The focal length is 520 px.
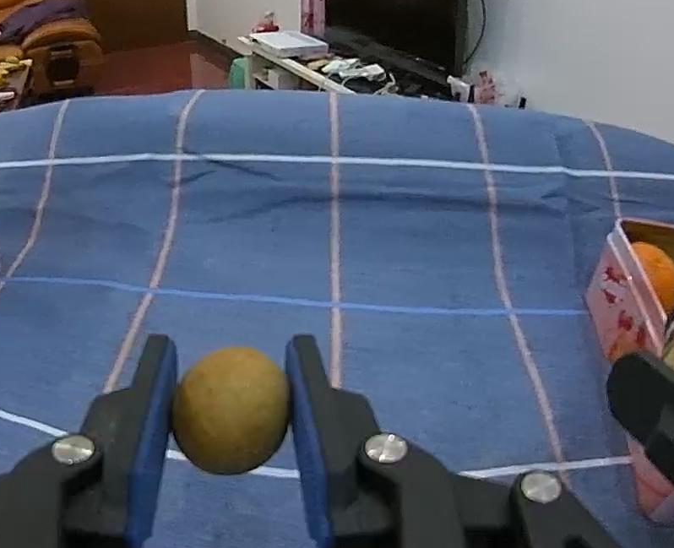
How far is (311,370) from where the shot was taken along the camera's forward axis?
0.106 m

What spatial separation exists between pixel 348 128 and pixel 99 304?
17.0cm

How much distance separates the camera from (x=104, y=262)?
257 millimetres

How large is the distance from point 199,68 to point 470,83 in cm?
254.0

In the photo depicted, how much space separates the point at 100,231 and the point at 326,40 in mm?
1946

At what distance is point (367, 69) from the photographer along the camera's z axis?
167.8 cm

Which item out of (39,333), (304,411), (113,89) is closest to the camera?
(304,411)

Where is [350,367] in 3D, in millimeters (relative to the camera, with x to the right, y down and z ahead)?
(7, 40, 219)

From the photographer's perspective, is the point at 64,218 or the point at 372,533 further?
the point at 64,218

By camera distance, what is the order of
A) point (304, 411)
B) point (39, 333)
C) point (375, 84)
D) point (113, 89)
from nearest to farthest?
point (304, 411), point (39, 333), point (375, 84), point (113, 89)

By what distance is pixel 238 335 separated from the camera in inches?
8.91

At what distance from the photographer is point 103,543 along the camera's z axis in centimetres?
6.3

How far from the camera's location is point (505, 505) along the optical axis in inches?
3.01

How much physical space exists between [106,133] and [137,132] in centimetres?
2.1

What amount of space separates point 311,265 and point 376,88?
4.627 ft

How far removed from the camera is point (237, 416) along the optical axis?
0.098 metres

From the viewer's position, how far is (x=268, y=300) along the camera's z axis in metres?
0.248

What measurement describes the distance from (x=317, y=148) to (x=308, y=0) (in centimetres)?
213.9

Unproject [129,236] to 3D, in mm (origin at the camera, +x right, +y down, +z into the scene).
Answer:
(-115, -20, 272)

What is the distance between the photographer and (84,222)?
27.7 cm

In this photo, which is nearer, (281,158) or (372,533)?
(372,533)

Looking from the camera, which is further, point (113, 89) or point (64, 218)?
point (113, 89)

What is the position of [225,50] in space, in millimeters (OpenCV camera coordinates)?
(-777, -1643, 3486)
